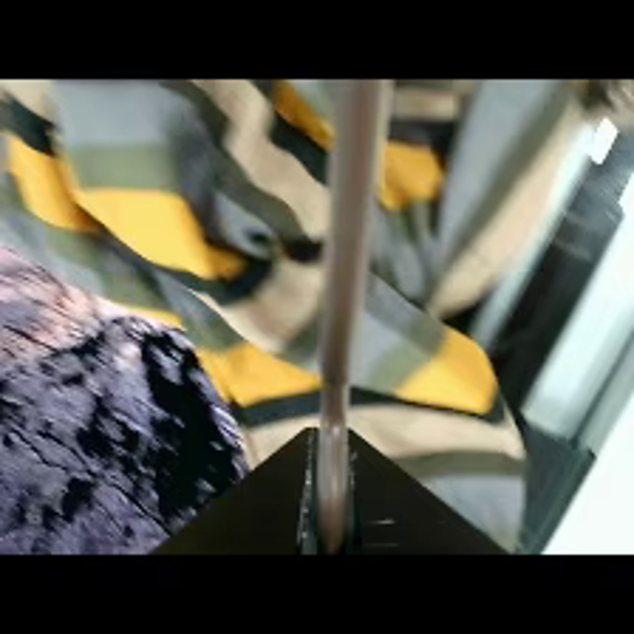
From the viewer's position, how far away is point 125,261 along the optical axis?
28.7 centimetres

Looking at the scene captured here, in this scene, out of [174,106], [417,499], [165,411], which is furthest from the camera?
[165,411]

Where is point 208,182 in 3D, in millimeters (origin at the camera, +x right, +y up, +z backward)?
(-32, 53, -248)

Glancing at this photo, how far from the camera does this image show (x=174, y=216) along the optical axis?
243mm

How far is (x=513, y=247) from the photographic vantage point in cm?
30.6

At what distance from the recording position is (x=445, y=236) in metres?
0.288

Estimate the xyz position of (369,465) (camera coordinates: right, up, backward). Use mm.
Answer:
(14, -26, -128)

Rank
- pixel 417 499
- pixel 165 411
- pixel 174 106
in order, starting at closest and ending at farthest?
1. pixel 417 499
2. pixel 174 106
3. pixel 165 411

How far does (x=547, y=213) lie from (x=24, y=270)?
255 millimetres

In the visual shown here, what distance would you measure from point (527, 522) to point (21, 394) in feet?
0.866

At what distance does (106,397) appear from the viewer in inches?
13.72

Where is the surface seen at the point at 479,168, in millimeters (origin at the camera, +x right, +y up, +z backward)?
(76, 66, -280)

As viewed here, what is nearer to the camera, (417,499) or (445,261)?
(417,499)

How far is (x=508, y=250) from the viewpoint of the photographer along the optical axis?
0.994ft

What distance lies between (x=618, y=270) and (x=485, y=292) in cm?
6.0

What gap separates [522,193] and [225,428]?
7.00 inches

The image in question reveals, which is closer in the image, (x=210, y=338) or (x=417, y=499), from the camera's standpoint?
(x=417, y=499)

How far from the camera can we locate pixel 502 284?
0.320 meters

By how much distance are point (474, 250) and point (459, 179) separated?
3.2 centimetres

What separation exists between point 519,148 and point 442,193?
0.117 ft

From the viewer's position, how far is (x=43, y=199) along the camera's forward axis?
0.277 m

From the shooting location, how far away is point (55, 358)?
0.349 metres

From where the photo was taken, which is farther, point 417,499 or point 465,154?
point 465,154
